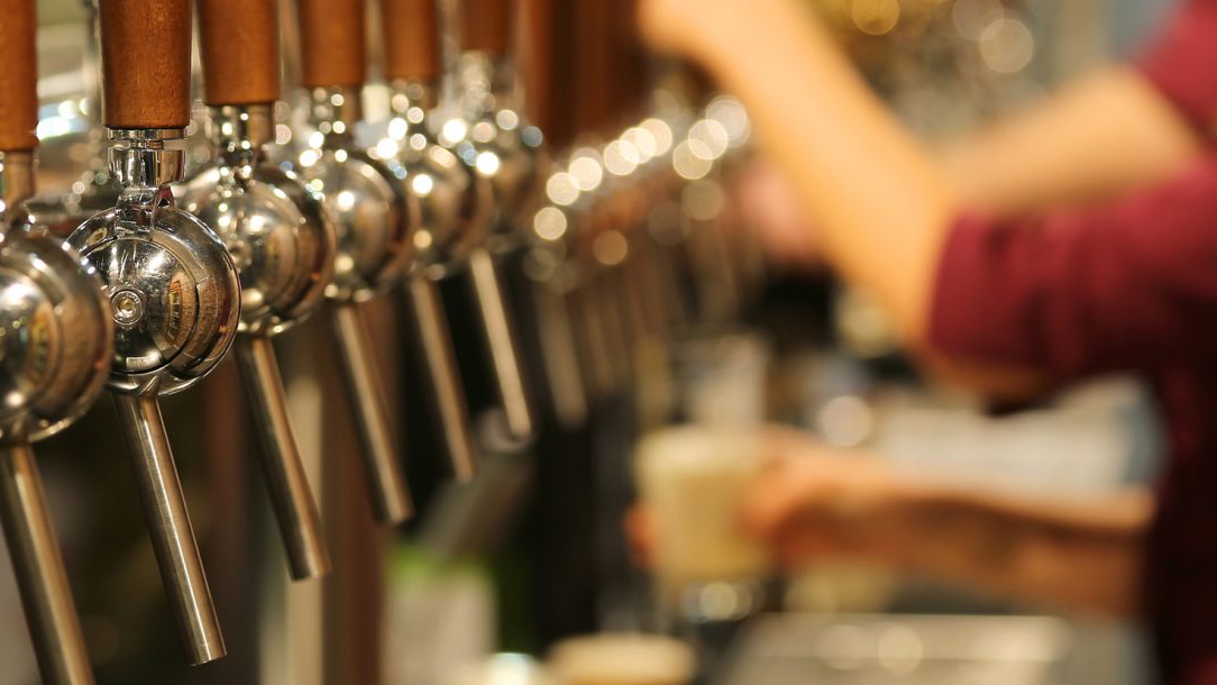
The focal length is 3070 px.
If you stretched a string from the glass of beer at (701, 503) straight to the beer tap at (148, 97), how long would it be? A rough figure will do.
1.6 m.

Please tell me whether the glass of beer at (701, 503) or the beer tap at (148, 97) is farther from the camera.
The glass of beer.

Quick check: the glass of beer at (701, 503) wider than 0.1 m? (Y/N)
N.

